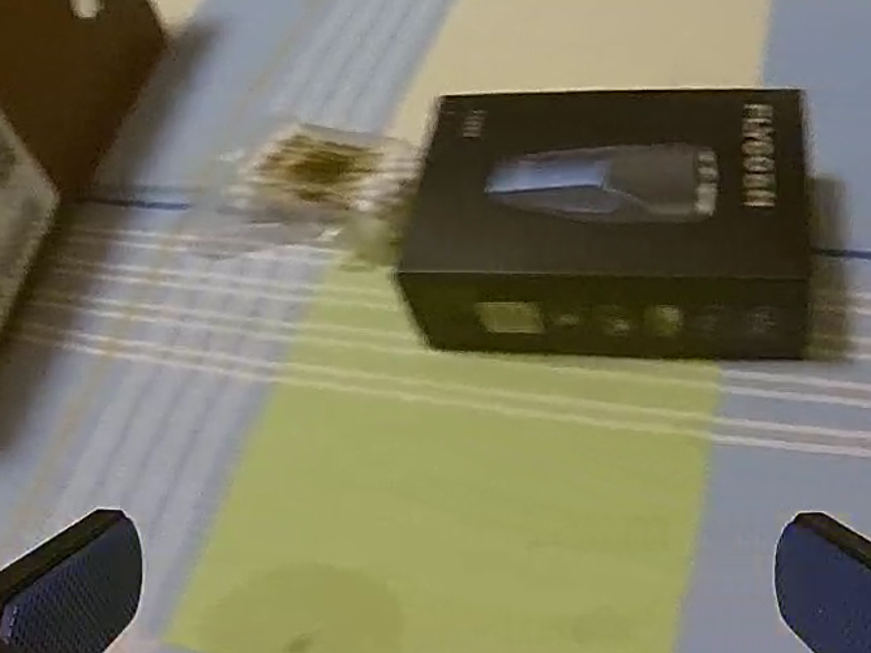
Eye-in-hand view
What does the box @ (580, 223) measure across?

8.5 cm.

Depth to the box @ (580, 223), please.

28.7 cm.

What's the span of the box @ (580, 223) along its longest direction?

12.1 cm.

